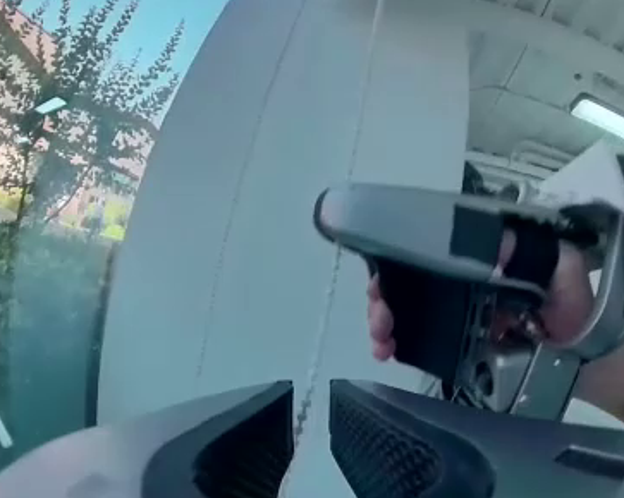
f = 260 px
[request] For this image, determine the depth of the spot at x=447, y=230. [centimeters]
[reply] 8.4 centimeters.
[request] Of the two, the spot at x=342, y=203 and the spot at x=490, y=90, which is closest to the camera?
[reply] The spot at x=342, y=203.
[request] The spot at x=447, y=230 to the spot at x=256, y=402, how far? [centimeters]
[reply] 8.7 centimeters.
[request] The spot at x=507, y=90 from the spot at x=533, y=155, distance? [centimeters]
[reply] 75.2 centimeters.
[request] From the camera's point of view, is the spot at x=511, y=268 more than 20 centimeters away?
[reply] No.
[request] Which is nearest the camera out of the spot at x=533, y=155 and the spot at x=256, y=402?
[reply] The spot at x=256, y=402.
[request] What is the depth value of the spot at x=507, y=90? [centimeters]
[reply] 155.6 centimeters.
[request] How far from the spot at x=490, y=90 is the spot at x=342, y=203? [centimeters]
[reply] 242.1 centimeters.
